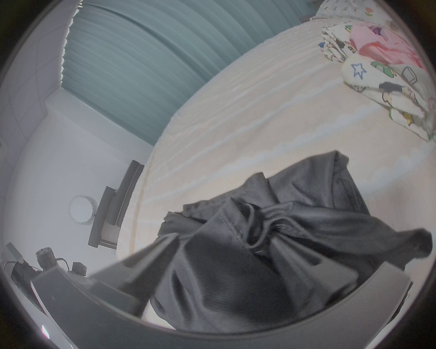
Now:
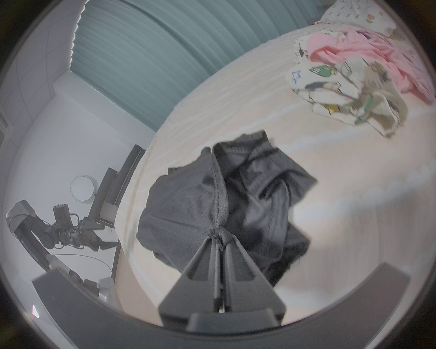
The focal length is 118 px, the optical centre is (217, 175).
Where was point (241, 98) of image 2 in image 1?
[272, 95]
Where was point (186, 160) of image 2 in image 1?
[208, 189]
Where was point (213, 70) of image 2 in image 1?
[209, 76]
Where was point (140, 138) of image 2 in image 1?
[137, 154]
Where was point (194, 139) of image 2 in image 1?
[212, 155]
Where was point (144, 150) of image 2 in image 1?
[142, 165]
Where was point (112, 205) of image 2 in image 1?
[112, 225]
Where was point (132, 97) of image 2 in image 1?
[126, 111]
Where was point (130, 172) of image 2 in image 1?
[129, 189]
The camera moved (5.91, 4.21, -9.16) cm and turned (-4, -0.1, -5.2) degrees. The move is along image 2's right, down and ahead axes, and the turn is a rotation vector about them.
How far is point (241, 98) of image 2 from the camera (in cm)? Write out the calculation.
In image 1: (272, 95)
Lens distortion: too large to triangulate
Depth by eye: about 26.8 cm
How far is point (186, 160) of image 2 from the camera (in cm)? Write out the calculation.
In image 1: (208, 189)
Lens distortion: small
Corrected for the turn = (208, 189) rotated by (4, 0.1, 5.2) degrees = (207, 180)
Disparity in x = 207 - 186 = 21 px
Pixels from centre = 207 - 217 = -10 px
Depth = (focal length * move right - pixels from centre * move ahead) / disparity = (118 * 5.91 - (-10) * (-9.16)) / 21 = (697.38 - 91.6) / 21 = 605.78 / 21 = 28.8 cm
